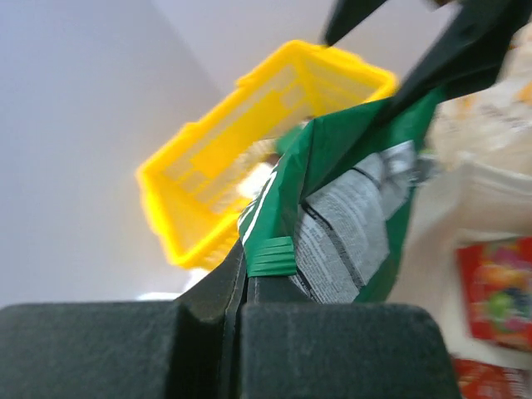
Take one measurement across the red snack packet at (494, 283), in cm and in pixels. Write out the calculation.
Physical size ≈ 13.5 cm
Edge pixels: (494, 243), (494, 342)
Apparent size = 342 - 243 = 99 px
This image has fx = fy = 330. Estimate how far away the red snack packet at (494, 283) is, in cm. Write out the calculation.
Depth = focal length × physical size / apparent size = 330 × 13.5 / 99 = 45.0 cm
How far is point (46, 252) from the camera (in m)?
0.54
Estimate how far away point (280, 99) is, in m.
0.74
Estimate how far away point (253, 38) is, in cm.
75.0
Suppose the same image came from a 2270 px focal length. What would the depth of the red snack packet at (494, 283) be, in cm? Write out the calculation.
Depth = focal length × physical size / apparent size = 2270 × 13.5 / 99 = 309.5 cm
